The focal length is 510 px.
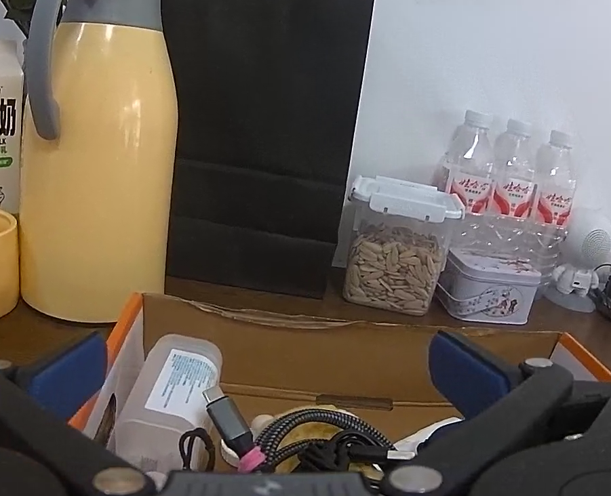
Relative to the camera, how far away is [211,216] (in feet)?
1.744

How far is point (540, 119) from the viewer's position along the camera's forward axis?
621mm

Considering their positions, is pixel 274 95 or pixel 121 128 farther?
pixel 274 95

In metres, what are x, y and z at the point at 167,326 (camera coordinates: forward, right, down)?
(0.335, -0.094, 0.054)

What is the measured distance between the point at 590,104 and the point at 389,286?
403mm

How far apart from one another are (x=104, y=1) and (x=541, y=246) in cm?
57.8

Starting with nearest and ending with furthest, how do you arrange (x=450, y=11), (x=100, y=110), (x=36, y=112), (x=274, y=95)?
(x=36, y=112) → (x=100, y=110) → (x=274, y=95) → (x=450, y=11)

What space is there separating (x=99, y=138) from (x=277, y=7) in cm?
23.6

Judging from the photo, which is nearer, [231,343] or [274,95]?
[231,343]

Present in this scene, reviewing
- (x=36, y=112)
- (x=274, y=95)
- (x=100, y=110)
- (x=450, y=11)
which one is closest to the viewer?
(x=36, y=112)

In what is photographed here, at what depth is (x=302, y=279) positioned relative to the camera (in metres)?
0.549

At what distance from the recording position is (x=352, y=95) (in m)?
0.490

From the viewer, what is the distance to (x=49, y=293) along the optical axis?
0.392 meters

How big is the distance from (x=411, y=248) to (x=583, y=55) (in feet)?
1.280

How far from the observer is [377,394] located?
37.3 centimetres

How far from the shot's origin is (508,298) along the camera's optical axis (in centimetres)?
55.1

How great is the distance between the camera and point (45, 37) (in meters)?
0.297

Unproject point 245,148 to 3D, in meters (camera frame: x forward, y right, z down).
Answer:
(0.513, -0.062, -0.103)

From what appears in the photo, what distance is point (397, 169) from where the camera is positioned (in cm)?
63.7

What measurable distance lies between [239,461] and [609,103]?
2.270 ft

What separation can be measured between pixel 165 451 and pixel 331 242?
0.351 m

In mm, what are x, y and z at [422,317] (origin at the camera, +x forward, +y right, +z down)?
(551, 131, 78)
